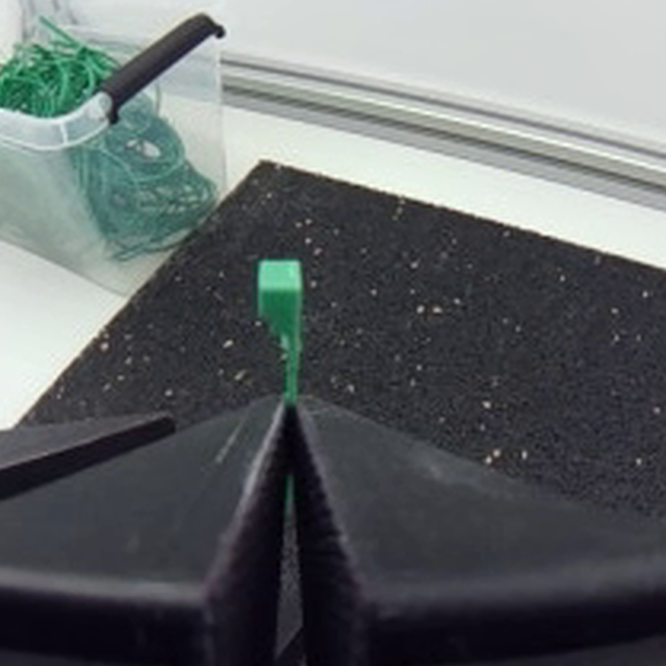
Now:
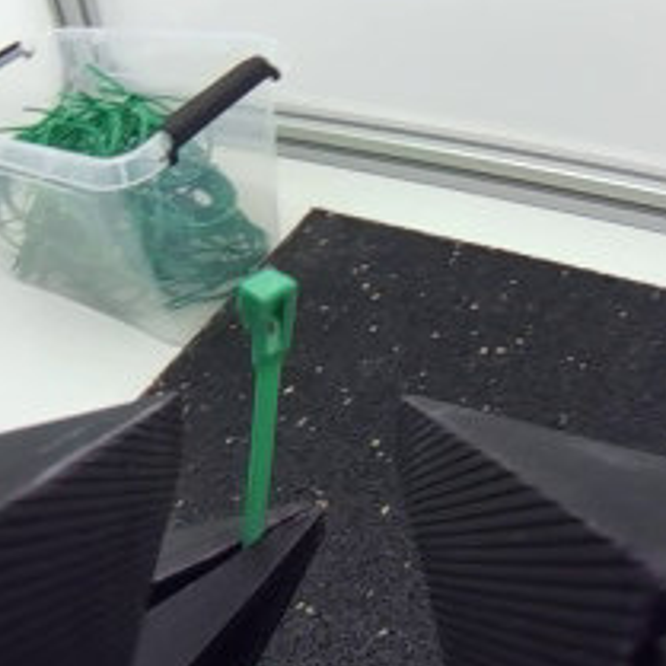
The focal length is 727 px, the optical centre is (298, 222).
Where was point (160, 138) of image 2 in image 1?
[101, 99]
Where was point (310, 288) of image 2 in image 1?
[255, 243]
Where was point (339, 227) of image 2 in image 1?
[286, 181]
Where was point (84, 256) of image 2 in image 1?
[34, 209]
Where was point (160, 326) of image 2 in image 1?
[107, 277]
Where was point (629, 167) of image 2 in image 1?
[579, 128]
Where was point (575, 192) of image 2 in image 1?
[523, 151]
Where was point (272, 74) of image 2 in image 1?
[216, 32]
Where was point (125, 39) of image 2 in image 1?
out of view
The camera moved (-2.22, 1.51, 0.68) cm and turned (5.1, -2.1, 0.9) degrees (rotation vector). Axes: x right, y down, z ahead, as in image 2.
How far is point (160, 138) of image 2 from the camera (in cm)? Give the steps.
In image 1: (101, 99)
Lens distortion: too large to triangulate
Depth ≈ 42.3 cm
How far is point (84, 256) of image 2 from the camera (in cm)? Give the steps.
In image 1: (34, 209)
Lens distortion: too large to triangulate
Depth ≈ 52.2 cm
